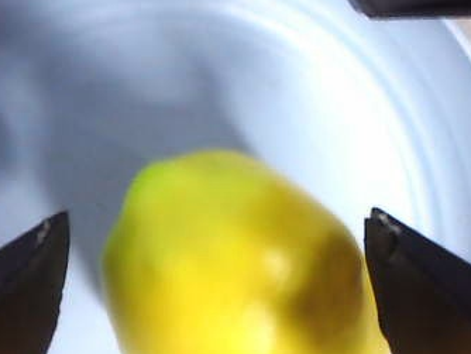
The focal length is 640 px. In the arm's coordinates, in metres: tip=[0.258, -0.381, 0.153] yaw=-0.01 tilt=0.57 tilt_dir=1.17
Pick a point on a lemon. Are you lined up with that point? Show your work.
Lemon: at (244, 291)
Where the gripper would land: (218, 232)
Gap right in the picture ≈ 0.002 m
Gap up in the picture ≈ -0.011 m
Picture right, in the arm's axes = (cos(yaw), sin(yaw)) = (cos(-0.01), sin(-0.01)) = (1.000, -0.010)
Picture up, in the arm's axes = (-sin(yaw), cos(yaw)) = (0.010, 1.000)
Move = gap right × picture right + gap up × picture up = 0.002 × (1.000, -0.010) + (-0.011) × (0.010, 1.000) = (0.002, -0.011) m
New position = tip + move = (0.258, -0.381) + (0.002, -0.011) = (0.260, -0.392) m
Length of the move = √(0.002² + (-0.011)²) = 0.011 m
Lined up (within 0.02 m)? 0.011 < 0.02, so yes
